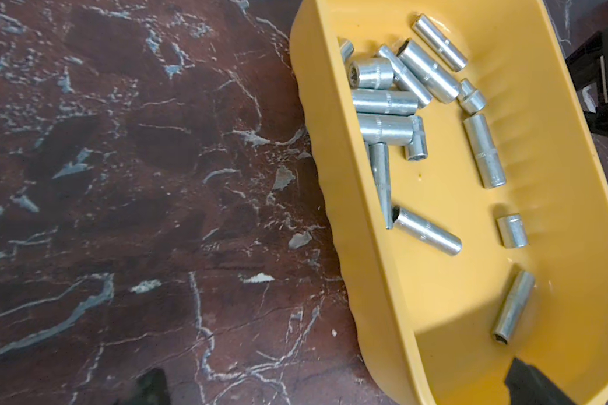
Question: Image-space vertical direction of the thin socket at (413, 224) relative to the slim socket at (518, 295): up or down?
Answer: up

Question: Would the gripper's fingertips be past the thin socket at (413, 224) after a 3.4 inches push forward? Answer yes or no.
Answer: no

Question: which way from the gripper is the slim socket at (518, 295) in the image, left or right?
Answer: right

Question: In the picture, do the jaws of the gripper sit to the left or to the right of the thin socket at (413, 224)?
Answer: left

